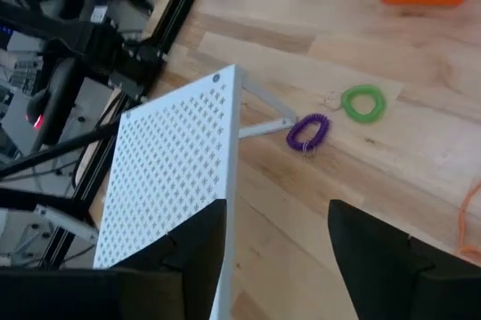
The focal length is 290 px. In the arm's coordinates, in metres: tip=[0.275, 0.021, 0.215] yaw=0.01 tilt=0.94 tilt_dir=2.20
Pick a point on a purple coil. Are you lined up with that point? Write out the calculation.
Purple coil: pixel (306, 146)
Spot straight below the gripper: (409, 245)
Error right in the picture ≈ -0.096 m
Error up in the picture ≈ 0.127 m
Picture right, in the arm's axes = (cos(yaw), sin(yaw)) = (cos(0.01), sin(0.01)) = (1.000, 0.010)
Picture up, in the arm's axes = (-sin(yaw), cos(yaw)) = (-0.010, 1.000)
Move = error right × picture right + error up × picture up = -0.096 × (1.000, 0.010) + 0.127 × (-0.010, 1.000) = (-0.097, 0.126) m
New position = tip + move = (0.275, 0.021) + (-0.097, 0.126) = (0.178, 0.147) m
Length of the move = √((-0.097)² + 0.126²) = 0.159 m
Lined up (within 0.02 m)? 0.159 ≥ 0.02, so no
